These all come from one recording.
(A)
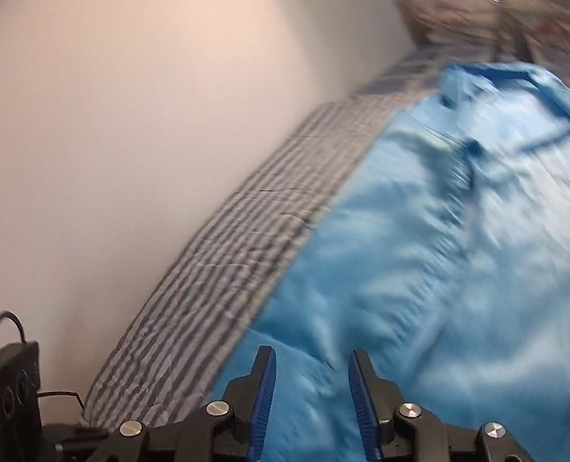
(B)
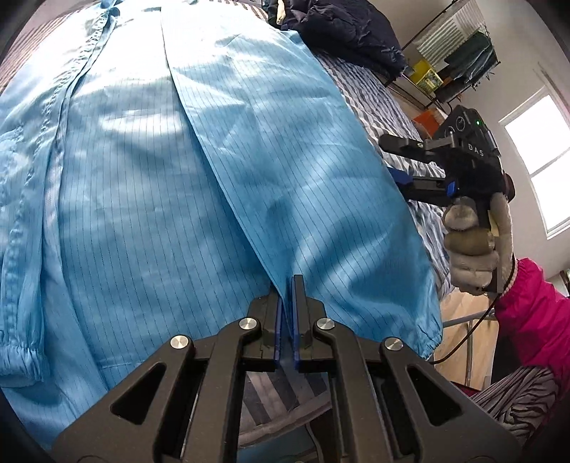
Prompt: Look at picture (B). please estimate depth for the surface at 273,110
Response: 0.168m

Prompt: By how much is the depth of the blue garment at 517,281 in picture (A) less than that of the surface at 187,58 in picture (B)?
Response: 0.024m

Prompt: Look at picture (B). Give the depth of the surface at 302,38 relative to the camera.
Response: 0.262m

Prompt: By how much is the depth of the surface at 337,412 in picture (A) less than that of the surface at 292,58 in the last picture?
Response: 0.073m

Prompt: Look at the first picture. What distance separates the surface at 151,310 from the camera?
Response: 0.326m

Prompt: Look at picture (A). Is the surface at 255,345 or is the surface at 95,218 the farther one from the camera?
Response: the surface at 95,218

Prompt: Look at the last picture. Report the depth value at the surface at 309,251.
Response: 0.128m

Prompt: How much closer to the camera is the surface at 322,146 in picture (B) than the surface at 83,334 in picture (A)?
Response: 0.174m

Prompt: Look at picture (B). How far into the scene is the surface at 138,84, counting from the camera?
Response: 0.119m

